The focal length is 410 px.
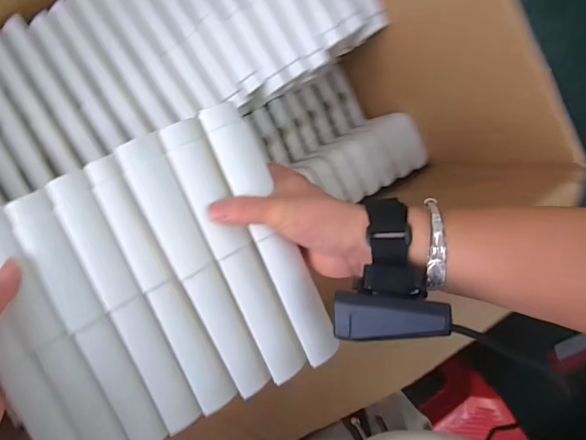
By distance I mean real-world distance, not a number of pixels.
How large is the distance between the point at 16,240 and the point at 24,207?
24 mm

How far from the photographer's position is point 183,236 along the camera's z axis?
0.291 metres

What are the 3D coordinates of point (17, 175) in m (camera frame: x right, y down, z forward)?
(-0.327, -0.054, 0.473)

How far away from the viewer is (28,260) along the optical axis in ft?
0.910

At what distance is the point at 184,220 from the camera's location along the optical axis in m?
0.290

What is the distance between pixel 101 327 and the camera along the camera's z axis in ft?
0.962

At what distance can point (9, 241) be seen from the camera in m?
0.275

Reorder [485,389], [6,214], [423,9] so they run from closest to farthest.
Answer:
[6,214]
[423,9]
[485,389]

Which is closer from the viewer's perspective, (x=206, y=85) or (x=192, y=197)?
(x=192, y=197)

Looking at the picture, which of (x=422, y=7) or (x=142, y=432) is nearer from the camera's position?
(x=142, y=432)

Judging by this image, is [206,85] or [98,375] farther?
[206,85]

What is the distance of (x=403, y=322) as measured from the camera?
0.832 ft

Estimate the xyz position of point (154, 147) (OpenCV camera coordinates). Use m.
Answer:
(-0.098, -0.051, 0.286)

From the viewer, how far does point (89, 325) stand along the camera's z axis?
0.291 m

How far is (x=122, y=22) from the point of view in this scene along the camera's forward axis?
47.5 centimetres

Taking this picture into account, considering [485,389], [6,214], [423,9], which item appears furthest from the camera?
[485,389]

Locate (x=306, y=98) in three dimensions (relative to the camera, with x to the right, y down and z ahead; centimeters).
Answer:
(2.3, -21.0, 72.1)

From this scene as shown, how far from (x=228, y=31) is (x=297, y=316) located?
1.204ft

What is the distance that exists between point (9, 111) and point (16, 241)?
0.273 m

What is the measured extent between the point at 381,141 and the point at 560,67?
270 millimetres

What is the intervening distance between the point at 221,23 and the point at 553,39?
0.446 meters

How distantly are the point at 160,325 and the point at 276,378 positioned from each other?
93mm

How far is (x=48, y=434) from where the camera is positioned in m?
0.288
